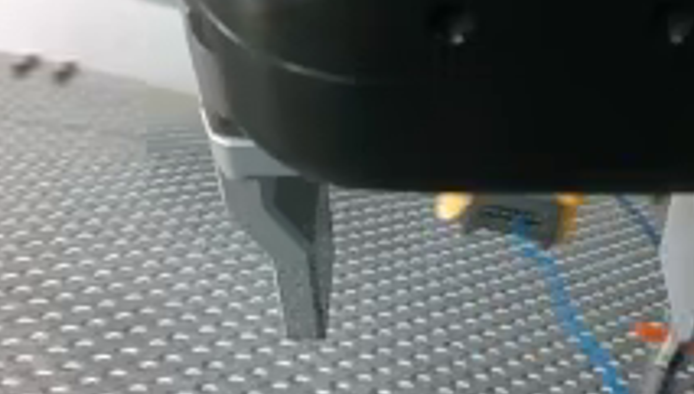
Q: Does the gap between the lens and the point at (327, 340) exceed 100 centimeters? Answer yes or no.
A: no
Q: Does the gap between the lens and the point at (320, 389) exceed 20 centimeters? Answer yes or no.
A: yes
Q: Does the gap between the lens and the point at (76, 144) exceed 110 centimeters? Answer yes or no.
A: no
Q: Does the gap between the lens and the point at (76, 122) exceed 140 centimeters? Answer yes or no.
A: no
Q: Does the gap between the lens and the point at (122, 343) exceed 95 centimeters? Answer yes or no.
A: no
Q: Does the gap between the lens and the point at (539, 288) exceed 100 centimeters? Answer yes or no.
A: no
